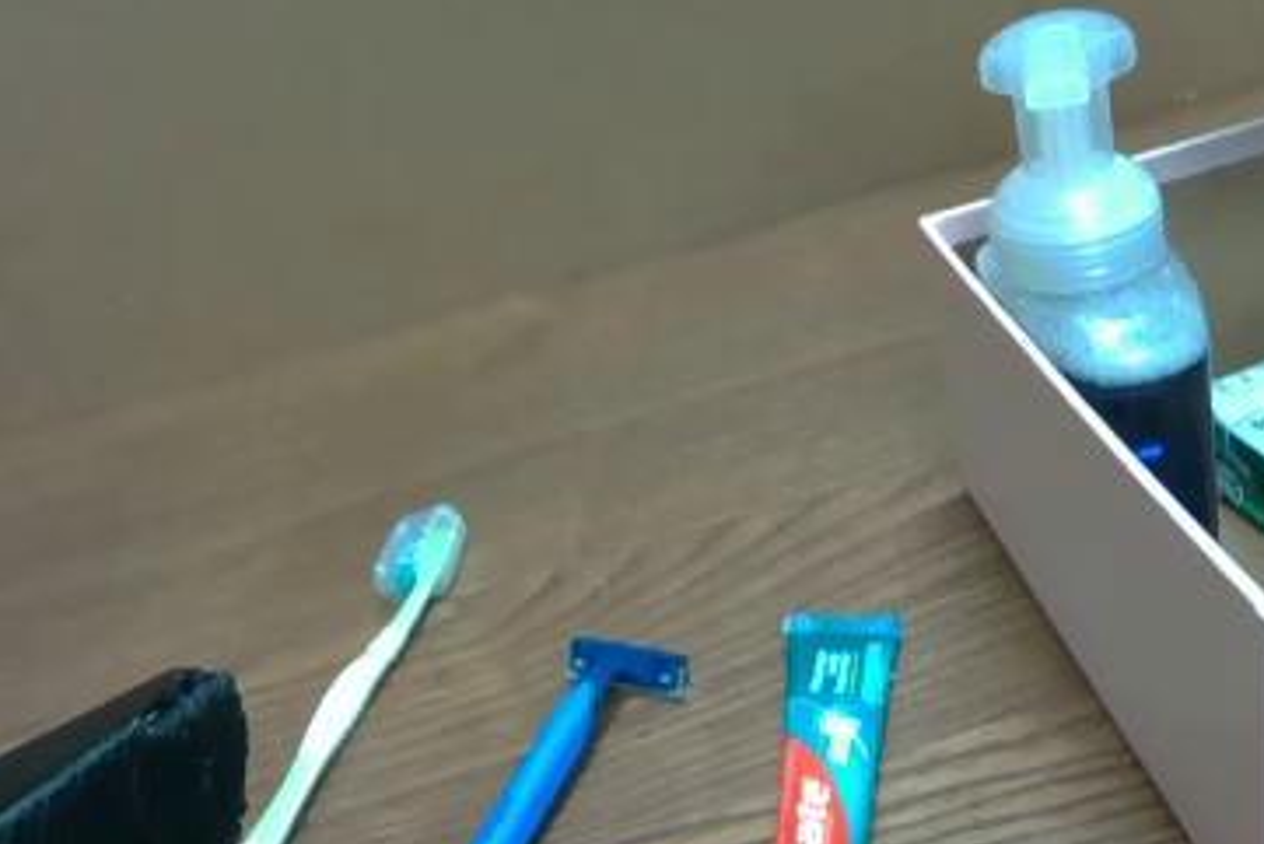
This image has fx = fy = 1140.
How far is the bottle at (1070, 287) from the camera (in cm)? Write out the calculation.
Physical size: about 4.3 cm
Opposite edges: (1005, 305), (1178, 260)
Size in the image = sqrt((1178 - 1005)^2 + (305 - 260)^2) = 179 px
Depth = focal length * physical size / size in the image = 1140 * 4.3 / 179 = 27.4 cm
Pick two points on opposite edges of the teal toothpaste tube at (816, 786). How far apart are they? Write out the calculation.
Physical size: about 2.3 cm
Opposite edges: (784, 784), (875, 791)
Size in the image = sqrt((875 - 784)^2 + (791 - 784)^2) = 91 px
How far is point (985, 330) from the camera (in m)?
0.30
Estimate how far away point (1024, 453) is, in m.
0.30
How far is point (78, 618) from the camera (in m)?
0.45
